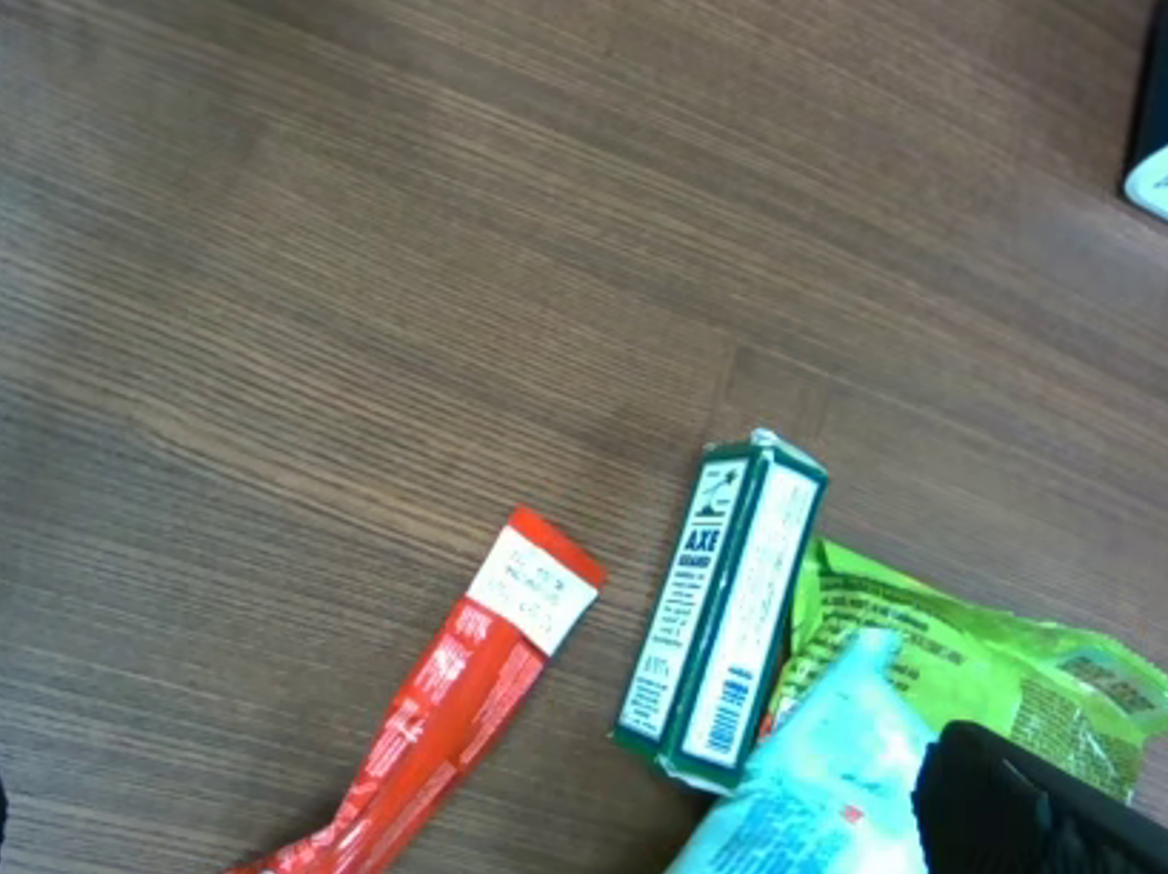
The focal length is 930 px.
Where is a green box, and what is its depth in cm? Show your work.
Location: (701, 686)
Edges: (671, 775), (780, 441)
Span in pixels = √((780 − 671)² + (775 − 441)²) = 351 px
Physical span ≈ 9.7 cm
Distance from the camera = focal length × physical span / span in pixels = 930 × 9.7 / 351 = 25.7 cm
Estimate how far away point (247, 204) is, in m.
0.266
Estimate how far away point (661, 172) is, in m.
0.303
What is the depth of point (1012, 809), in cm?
7.9
